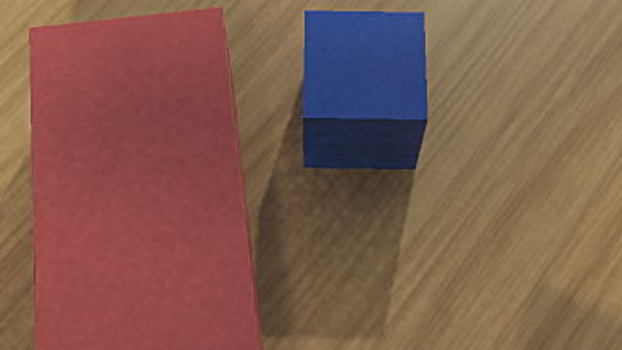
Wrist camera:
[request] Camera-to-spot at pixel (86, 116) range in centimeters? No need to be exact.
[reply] 24 cm
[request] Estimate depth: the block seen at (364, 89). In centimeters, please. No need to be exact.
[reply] 25 cm
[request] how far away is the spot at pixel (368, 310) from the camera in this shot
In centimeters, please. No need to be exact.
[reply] 26 cm
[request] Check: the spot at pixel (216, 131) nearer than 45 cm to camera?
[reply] yes
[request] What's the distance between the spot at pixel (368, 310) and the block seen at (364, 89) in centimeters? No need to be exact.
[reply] 6 cm
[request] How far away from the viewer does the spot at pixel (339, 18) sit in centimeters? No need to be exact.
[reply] 26 cm
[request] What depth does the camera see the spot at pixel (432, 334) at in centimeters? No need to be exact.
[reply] 26 cm
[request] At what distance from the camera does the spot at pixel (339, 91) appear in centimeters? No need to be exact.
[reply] 25 cm
